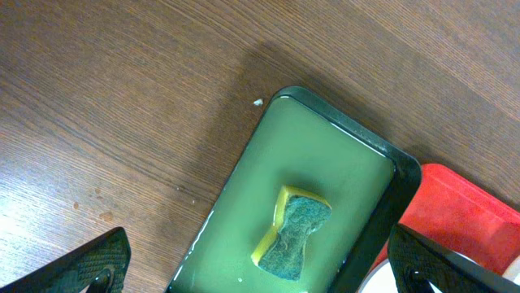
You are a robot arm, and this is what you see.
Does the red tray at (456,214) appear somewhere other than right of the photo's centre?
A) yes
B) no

B)

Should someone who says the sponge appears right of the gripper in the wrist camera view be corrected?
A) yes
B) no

B)

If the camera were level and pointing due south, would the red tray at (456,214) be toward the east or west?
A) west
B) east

A)

